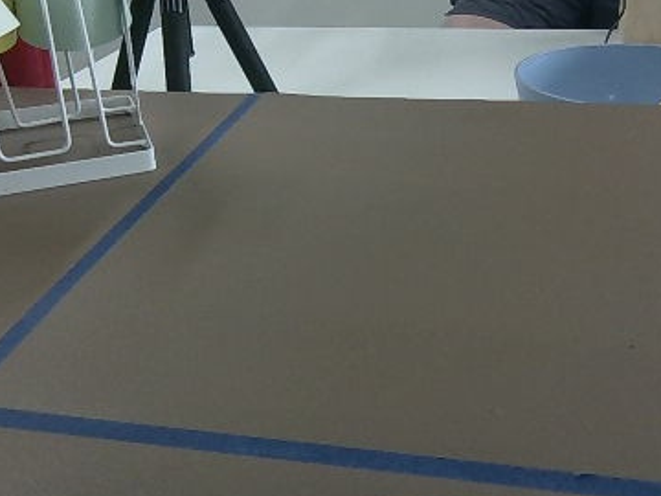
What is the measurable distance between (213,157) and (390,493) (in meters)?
0.319

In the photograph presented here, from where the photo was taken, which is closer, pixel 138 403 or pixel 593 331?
pixel 138 403

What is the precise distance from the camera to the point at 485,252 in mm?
422

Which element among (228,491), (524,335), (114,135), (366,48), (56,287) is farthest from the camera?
(366,48)

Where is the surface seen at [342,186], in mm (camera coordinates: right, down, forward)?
(7, -36, 501)

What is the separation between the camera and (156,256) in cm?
43.4

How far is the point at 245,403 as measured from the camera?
1.070 feet

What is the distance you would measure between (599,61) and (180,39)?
1.280 feet

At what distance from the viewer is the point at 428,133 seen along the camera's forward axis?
1.895 ft

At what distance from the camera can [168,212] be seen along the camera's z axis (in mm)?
480

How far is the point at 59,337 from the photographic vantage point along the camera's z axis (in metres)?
0.372

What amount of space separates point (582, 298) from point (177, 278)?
18.9 centimetres

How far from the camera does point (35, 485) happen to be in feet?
0.957

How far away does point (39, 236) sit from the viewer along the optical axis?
461mm

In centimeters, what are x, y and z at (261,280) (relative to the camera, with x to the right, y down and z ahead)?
(-3.3, 1.5, 40.8)

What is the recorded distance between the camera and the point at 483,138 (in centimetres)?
56.2

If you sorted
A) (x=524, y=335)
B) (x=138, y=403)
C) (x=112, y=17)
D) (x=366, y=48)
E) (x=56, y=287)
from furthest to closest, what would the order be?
(x=366, y=48) → (x=112, y=17) → (x=56, y=287) → (x=524, y=335) → (x=138, y=403)

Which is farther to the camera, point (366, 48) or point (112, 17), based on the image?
point (366, 48)

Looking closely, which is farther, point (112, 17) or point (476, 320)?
point (112, 17)

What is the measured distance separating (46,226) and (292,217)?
13.4cm

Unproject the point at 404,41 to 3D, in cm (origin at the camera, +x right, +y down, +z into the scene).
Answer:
(10.7, -29.6, 120.7)

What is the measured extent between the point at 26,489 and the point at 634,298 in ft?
0.842

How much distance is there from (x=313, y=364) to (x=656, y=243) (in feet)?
0.627
